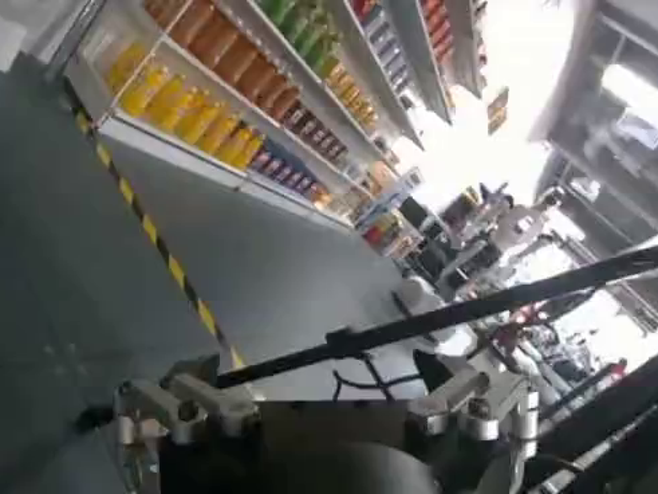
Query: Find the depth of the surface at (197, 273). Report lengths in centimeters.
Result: about 141.5 centimeters
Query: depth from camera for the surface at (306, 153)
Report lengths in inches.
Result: about 116.0 inches
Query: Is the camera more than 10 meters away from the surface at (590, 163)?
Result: no
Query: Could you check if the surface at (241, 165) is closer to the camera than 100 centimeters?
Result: no
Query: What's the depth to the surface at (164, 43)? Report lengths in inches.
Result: about 60.7 inches
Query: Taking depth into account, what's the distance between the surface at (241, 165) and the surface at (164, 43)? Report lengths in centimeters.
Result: about 82.5 centimeters
